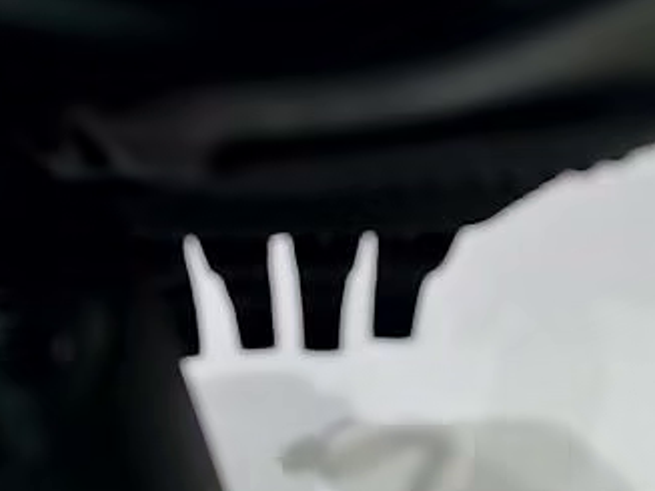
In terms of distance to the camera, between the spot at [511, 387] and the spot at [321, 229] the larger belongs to the spot at [511, 387].
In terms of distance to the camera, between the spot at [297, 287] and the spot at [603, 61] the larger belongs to the spot at [297, 287].
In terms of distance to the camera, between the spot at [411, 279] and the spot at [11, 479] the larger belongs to the spot at [411, 279].
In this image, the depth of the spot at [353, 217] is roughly 7.0 centimeters.
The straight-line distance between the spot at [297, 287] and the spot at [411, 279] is 2.4 centimeters.
